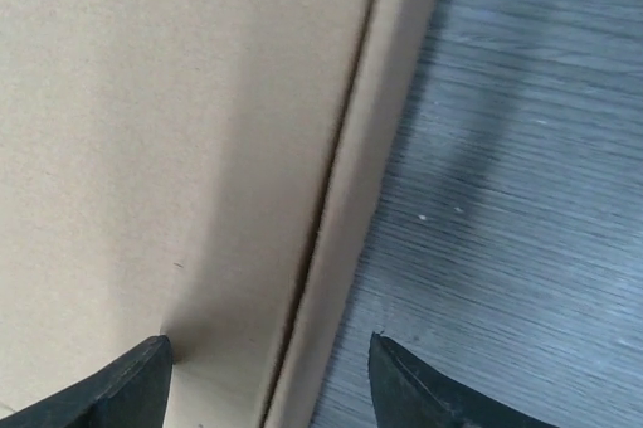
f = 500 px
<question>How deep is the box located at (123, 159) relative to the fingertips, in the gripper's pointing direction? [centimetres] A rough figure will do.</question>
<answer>4</answer>
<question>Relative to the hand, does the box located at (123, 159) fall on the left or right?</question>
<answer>left</answer>
